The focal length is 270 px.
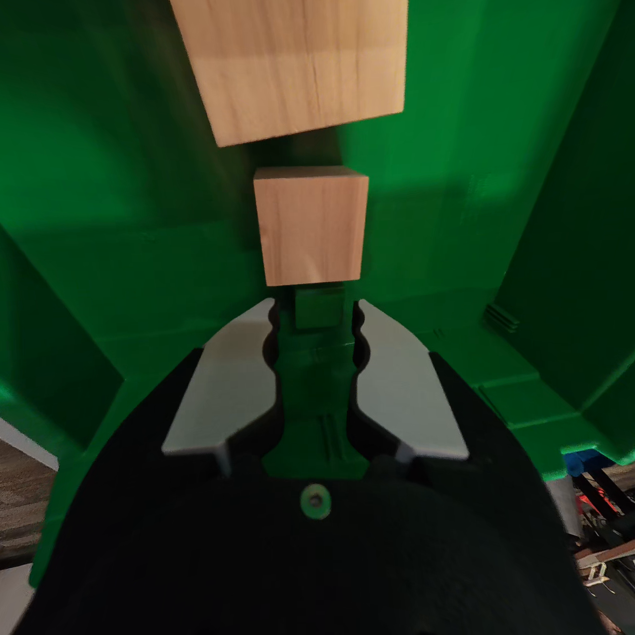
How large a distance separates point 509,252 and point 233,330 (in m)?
0.171

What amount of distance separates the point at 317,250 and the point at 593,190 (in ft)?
0.435

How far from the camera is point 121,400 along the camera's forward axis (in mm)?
170

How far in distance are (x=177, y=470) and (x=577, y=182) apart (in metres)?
0.197

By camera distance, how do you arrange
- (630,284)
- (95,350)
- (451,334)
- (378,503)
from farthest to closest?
(451,334)
(95,350)
(630,284)
(378,503)

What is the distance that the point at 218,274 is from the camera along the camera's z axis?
146mm

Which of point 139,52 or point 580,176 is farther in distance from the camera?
point 580,176

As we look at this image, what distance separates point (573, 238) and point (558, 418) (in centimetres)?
9.5

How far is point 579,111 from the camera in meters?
0.122

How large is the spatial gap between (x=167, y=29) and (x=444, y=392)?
0.148 metres

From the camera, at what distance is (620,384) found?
0.415 ft

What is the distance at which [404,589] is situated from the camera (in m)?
0.041

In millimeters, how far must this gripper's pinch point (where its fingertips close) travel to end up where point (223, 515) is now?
108

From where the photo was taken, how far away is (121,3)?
85 mm

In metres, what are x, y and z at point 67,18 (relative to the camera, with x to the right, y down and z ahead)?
(-0.080, -0.095, 0.085)

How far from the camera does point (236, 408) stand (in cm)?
7.3

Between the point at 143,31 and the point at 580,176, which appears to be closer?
the point at 143,31

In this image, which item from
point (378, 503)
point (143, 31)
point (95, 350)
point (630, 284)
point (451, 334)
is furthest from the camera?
point (451, 334)

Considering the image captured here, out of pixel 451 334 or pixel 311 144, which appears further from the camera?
pixel 451 334

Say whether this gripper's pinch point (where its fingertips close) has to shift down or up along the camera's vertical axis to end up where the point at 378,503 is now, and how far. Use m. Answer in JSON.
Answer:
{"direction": "down", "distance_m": 0.042}

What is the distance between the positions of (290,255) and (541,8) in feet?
0.435

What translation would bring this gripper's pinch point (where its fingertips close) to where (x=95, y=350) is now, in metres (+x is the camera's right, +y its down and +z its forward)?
(-0.132, 0.027, 0.013)

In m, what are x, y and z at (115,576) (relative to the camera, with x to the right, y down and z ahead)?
(-0.031, 0.040, 0.041)

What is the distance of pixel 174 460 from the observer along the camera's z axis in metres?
0.061

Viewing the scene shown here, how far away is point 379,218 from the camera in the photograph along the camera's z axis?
14.0 cm

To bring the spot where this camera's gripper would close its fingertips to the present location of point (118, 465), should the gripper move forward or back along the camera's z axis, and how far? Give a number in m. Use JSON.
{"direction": "back", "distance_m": 0.087}

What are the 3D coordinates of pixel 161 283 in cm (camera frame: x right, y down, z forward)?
(-8.4, -1.8, 14.4)
